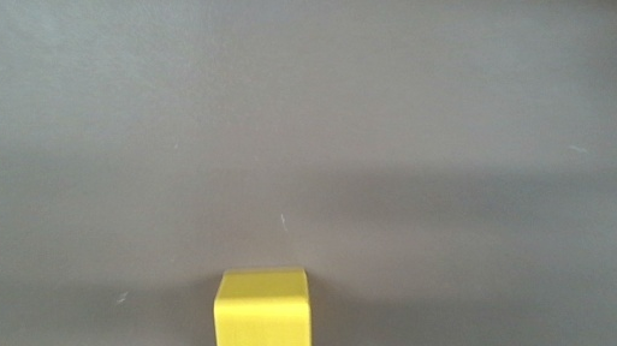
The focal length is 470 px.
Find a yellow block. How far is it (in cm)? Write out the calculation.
Position in the image: (261, 303)
Edge pixels: (216, 331), (311, 328)
Apparent size = √((311 − 216)² + (331 − 328)²) = 95 px
Actual size ≈ 5.0 cm
Distance = focal length × actual size ÷ apparent size = 470 × 5.0 ÷ 95 = 24.7 cm
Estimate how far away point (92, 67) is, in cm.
25.4
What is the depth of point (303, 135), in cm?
26.5
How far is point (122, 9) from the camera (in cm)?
24.6
